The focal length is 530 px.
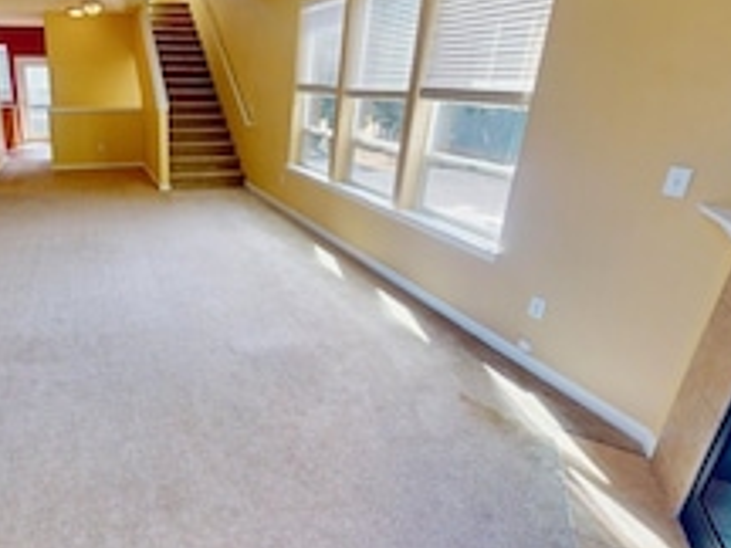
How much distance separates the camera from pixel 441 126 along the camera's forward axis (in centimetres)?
362

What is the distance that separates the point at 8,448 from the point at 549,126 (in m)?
2.75

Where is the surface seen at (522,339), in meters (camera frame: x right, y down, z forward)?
(0.58, 0.28, 3.11)

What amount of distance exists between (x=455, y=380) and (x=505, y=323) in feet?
1.54

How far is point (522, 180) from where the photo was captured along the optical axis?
299 centimetres

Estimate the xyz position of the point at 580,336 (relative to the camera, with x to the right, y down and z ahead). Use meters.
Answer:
(0.76, 0.23, 2.88)

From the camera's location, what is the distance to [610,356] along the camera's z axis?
9.17ft

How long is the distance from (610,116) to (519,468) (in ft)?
4.78

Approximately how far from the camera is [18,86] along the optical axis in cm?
792

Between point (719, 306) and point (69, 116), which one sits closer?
point (719, 306)

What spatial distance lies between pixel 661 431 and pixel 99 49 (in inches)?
305

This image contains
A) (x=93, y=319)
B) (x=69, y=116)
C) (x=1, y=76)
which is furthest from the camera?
(x=1, y=76)

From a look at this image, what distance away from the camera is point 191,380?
8.00 ft

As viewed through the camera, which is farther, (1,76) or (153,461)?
(1,76)

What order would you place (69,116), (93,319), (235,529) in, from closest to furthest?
(235,529), (93,319), (69,116)

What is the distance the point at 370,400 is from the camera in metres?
2.61

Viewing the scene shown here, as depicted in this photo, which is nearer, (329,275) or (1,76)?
(329,275)

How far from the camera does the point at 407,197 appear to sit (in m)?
3.81

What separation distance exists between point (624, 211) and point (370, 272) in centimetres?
177

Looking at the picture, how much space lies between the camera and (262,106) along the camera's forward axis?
534 centimetres

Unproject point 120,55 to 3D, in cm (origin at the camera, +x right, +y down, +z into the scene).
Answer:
(-390, -340, 702)

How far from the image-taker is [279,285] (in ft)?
11.9

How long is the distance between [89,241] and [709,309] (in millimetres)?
3678
